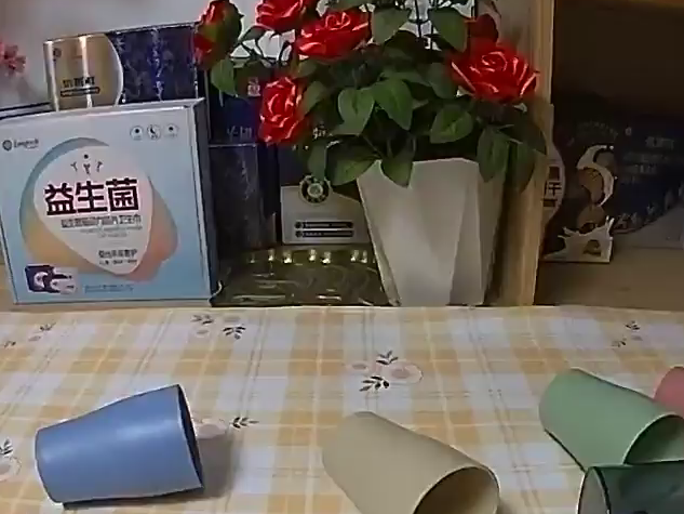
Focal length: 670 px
check: width of the blue cup at pixel (135,447) < 92mm?
Answer: Yes.
Out of the blue cup at pixel (135,447) and the boxed product at pixel (99,193), which one is the farther away?
Answer: The boxed product is the farther one.
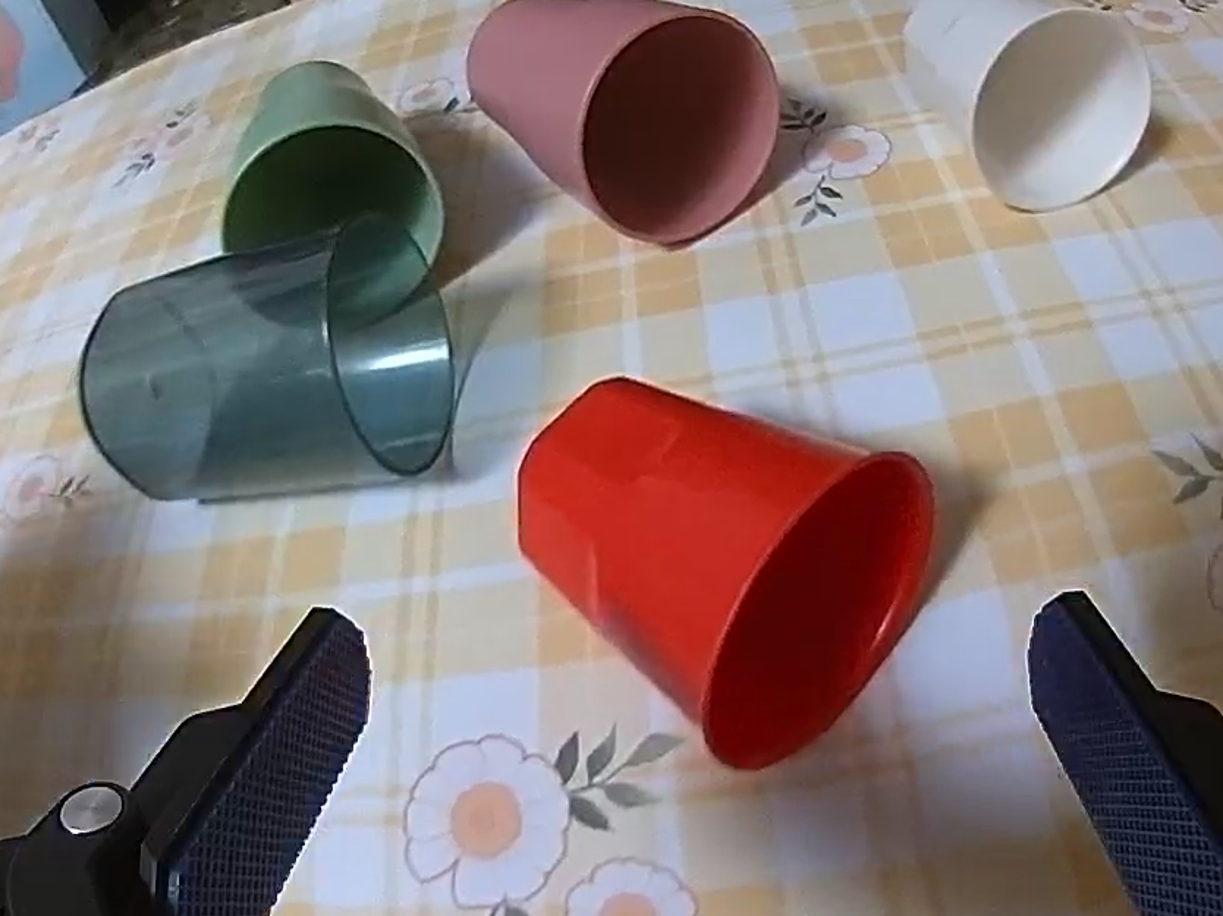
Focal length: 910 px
check: width of the red cup at pixel (750,562) < 80mm?
Answer: Yes.
Out of the red cup at pixel (750,562) and the pink cup at pixel (644,106), which one is the farther away?
Answer: The pink cup is the farther one.
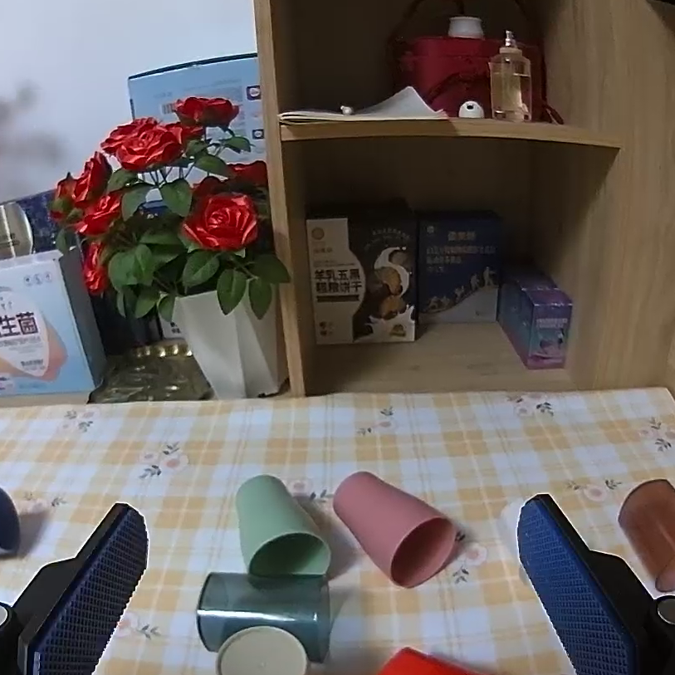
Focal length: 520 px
check: width of the pink cup at pixel (403,534) < 94mm?
Answer: Yes.
